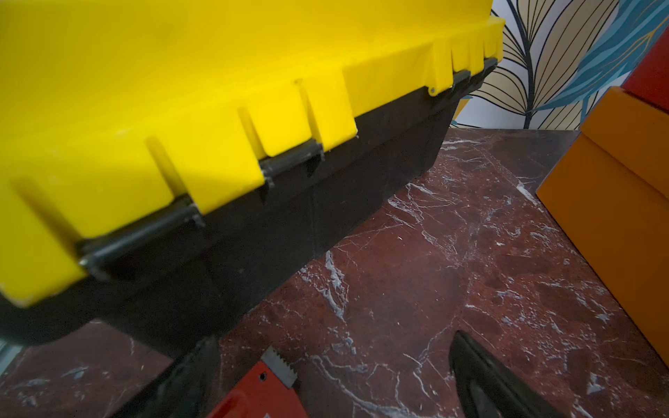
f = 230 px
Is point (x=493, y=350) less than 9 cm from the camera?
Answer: no
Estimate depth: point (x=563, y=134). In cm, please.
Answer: The camera is 40.0 cm from point (x=563, y=134).
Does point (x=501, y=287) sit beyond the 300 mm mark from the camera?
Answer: no
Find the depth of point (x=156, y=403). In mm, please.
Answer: I'd estimate 63 mm.
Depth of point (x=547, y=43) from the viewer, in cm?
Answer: It's about 36.5 cm away.
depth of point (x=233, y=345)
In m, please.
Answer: Its depth is about 0.170 m.
